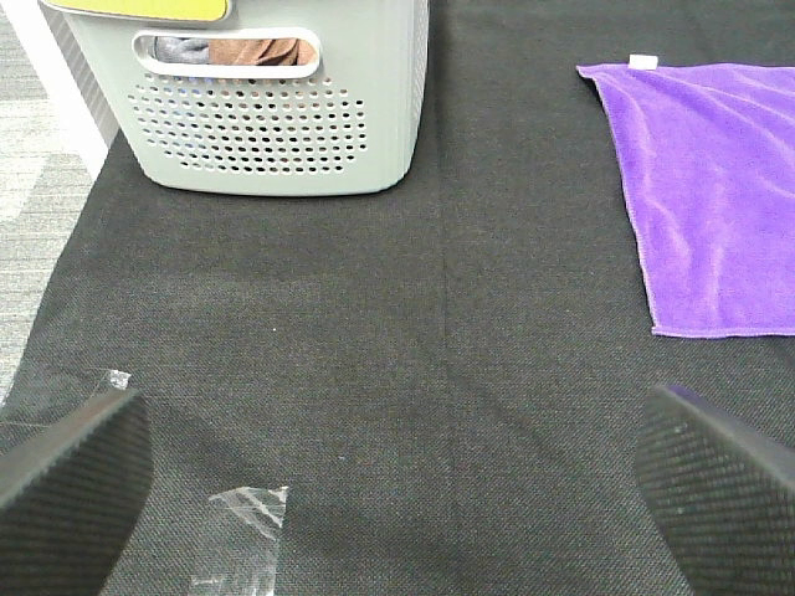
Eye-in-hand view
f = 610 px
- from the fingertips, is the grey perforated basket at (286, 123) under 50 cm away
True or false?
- True.
